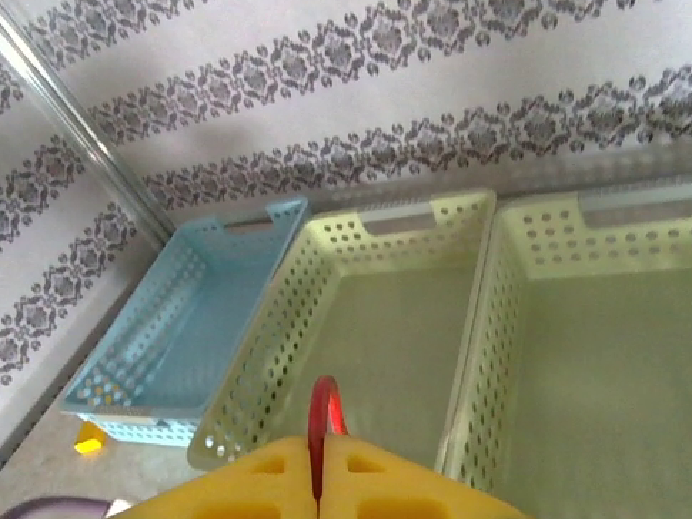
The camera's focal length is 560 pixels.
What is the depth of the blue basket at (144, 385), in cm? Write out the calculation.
Actual size ≈ 29.0 cm
Edges: (116, 438), (230, 222)
Apparent size = √((230 − 116)² + (438 − 222)²) = 244 px
Distance = focal length × actual size / apparent size = 560 × 29.0 / 244 = 66.6 cm
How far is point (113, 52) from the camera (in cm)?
72.7
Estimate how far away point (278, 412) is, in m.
0.532
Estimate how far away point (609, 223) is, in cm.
44.7
